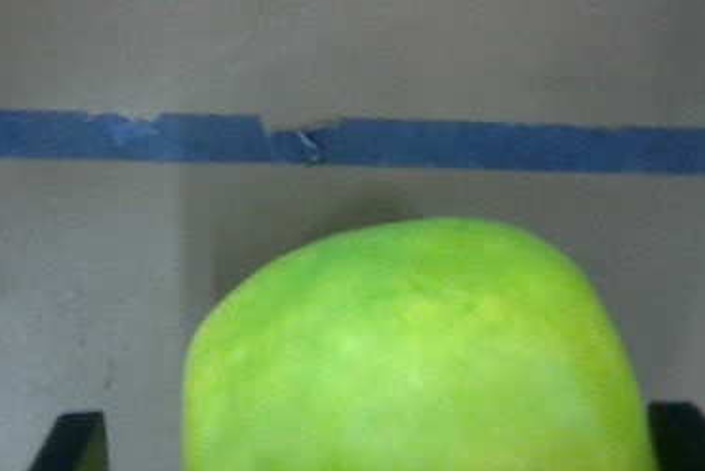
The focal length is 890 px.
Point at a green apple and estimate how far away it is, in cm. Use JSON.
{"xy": [427, 403], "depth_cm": 13.7}
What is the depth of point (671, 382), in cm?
18.8
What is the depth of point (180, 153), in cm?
18.3
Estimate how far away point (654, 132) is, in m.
0.18
